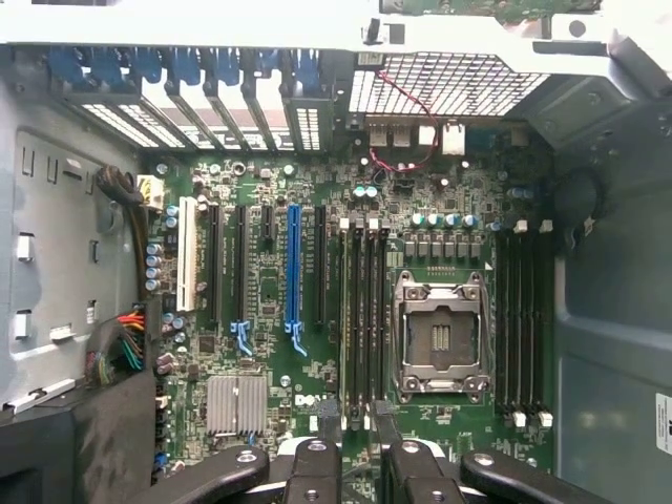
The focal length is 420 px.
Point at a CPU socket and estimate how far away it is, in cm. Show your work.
Position in the image: (439, 319)
Opposite edges: (441, 284), (441, 393)
Size in the image = 393 - 284 = 109 px
True size ≈ 8.5 cm
Distance = focal length · true size / size in the image = 420 · 8.5 / 109 = 32.8 cm
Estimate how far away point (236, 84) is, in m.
0.218
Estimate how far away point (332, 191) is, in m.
0.332
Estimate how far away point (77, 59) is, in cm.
21.0
